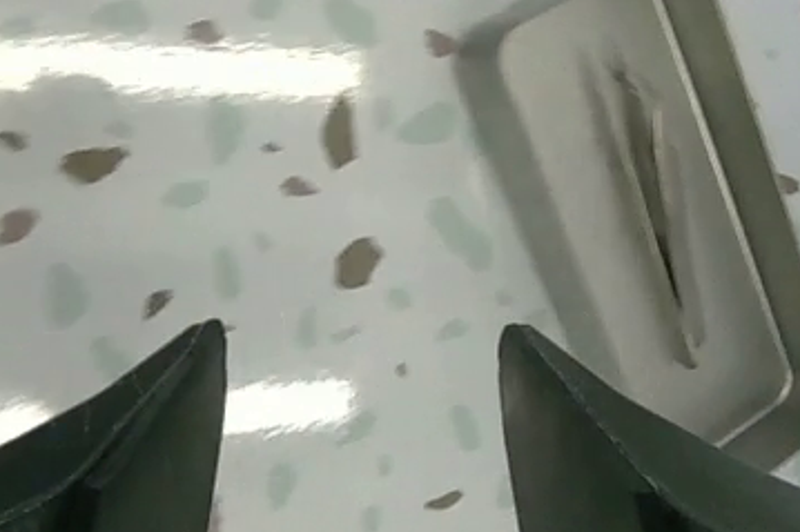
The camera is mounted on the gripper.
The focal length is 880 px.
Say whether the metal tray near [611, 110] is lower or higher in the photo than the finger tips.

Higher.

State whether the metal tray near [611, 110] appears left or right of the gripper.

Right.

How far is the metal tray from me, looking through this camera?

Roughly 12.6 inches.

